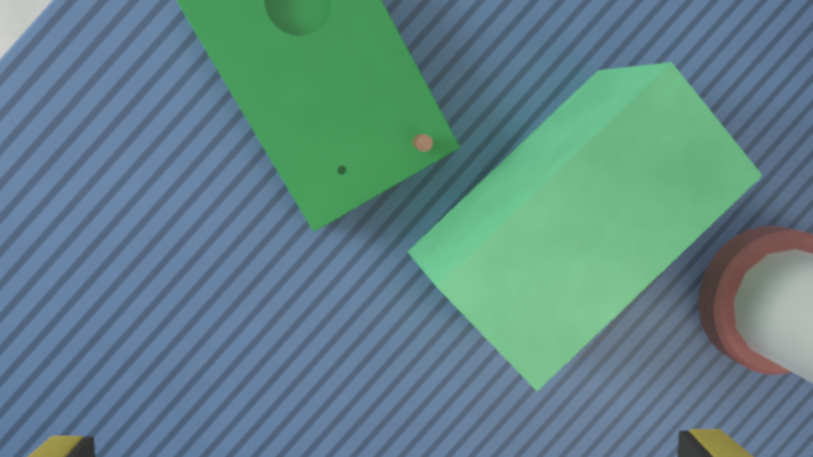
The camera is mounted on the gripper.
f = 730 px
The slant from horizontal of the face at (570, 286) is 0 deg.
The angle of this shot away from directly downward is 13 deg.
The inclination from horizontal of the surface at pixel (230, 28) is 0 deg.
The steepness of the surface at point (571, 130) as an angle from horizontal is 90 deg.
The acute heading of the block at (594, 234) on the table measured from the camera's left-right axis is 43 deg.
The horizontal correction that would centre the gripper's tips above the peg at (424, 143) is 0.07 metres.
